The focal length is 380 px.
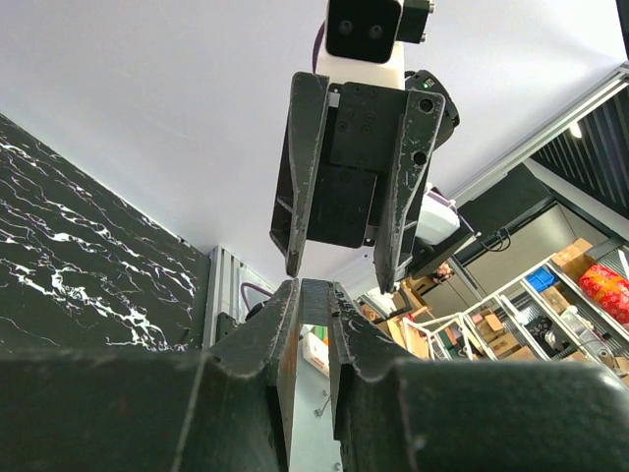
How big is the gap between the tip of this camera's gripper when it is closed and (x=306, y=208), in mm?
54

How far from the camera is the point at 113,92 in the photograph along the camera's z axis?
2.160ft

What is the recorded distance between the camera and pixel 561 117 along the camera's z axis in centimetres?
85.6

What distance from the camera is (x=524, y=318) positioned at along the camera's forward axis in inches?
145.89

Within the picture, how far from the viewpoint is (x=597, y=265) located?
3.494m

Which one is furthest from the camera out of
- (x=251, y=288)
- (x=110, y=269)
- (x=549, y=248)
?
(x=549, y=248)

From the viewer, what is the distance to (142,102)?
67.7 cm

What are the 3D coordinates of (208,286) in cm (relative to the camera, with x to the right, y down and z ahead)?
(-21.3, 9.4, 76.2)

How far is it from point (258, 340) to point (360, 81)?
20.1 cm

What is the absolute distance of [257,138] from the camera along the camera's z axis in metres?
0.755

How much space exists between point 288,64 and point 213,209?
334mm

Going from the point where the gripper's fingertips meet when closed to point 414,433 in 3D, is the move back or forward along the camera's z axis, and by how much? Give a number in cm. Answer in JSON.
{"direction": "back", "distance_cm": 11.6}

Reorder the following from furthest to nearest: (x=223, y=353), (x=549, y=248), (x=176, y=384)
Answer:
1. (x=549, y=248)
2. (x=223, y=353)
3. (x=176, y=384)

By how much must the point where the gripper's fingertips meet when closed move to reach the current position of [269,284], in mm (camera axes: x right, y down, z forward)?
(-115, 95, 824)

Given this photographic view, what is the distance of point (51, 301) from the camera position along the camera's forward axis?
463mm

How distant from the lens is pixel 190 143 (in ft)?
2.402

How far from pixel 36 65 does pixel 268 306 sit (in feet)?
2.406

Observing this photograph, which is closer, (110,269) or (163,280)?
(110,269)

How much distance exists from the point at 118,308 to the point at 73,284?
0.067 meters

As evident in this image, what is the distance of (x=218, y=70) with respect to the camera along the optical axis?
672 millimetres

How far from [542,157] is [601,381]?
208.92 inches

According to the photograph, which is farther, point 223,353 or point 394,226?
point 394,226

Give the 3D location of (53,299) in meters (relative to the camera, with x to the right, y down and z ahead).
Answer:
(-0.323, 0.074, 0.467)

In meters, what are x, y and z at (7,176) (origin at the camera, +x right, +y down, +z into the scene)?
(-0.431, -0.088, 0.529)

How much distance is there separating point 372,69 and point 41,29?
2.048 ft

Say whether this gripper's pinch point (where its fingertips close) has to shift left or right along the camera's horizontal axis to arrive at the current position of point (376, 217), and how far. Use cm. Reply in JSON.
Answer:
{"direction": "right", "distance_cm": 4.1}

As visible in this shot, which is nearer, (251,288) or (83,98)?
(83,98)
